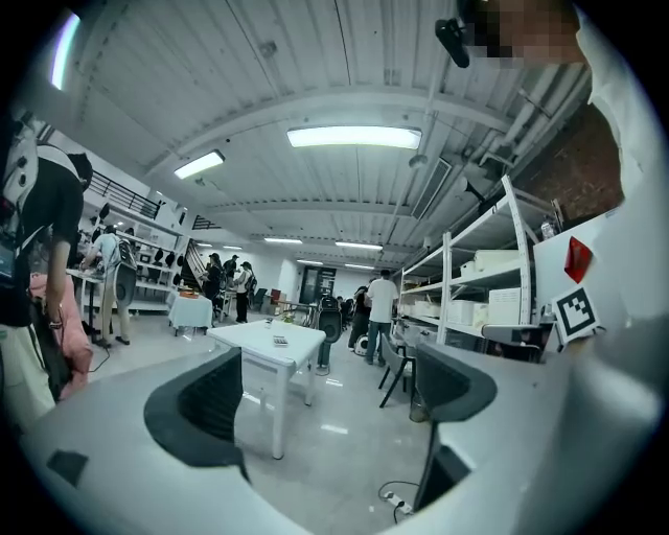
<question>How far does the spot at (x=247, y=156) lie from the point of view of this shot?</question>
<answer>186.8 centimetres</answer>
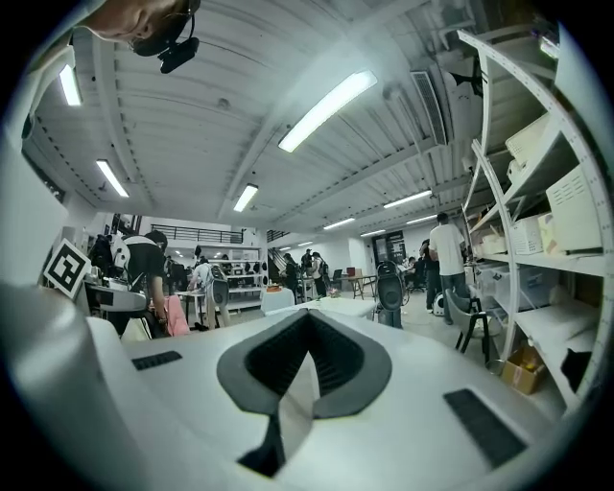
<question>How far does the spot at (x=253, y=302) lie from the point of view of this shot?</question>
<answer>390.5 centimetres</answer>
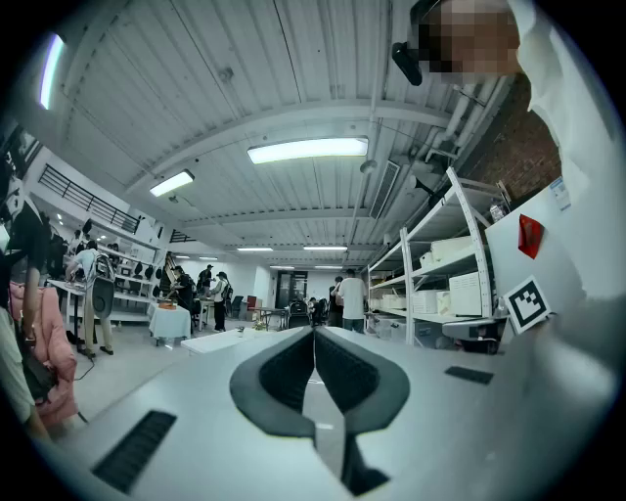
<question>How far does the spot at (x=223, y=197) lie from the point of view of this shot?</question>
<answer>260.3 centimetres</answer>
